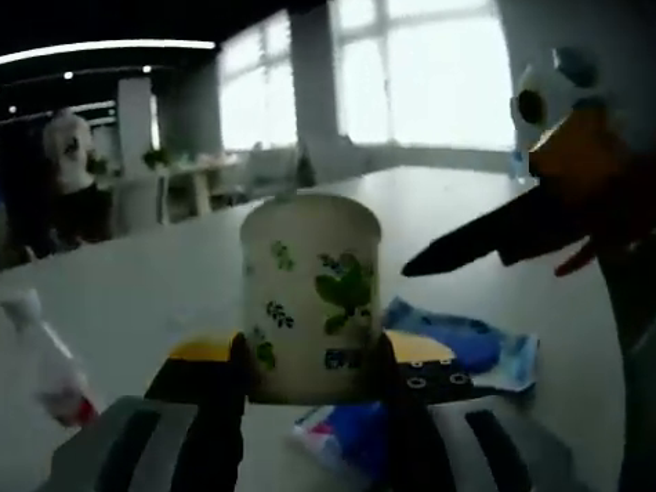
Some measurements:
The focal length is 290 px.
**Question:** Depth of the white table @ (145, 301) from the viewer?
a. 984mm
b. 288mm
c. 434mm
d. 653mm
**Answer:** c

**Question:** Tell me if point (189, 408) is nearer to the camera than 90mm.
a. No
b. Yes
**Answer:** b

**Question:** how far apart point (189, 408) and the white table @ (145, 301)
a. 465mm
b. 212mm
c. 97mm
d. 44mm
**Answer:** a

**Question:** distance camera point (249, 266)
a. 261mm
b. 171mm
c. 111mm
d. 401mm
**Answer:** c

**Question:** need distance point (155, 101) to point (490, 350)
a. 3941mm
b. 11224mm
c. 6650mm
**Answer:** c

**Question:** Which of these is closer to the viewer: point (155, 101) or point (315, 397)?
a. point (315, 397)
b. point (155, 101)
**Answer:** a

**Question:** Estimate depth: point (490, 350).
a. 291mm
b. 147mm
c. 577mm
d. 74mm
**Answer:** a

